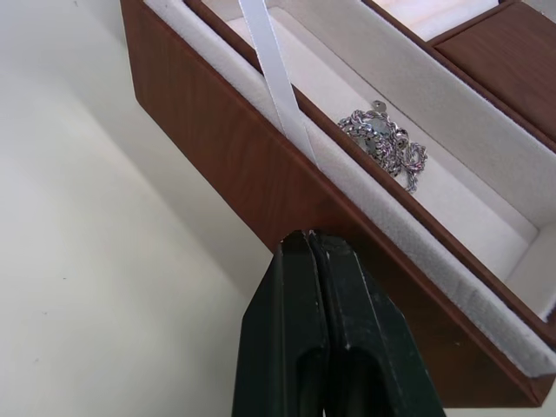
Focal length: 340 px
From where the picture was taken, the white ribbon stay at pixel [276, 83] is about 8.5 centimetres away.
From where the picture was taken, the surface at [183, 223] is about 13.2 centimetres away.
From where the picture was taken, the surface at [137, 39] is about 12.3 centimetres away.
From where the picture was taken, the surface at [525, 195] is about 14.1 centimetres away.
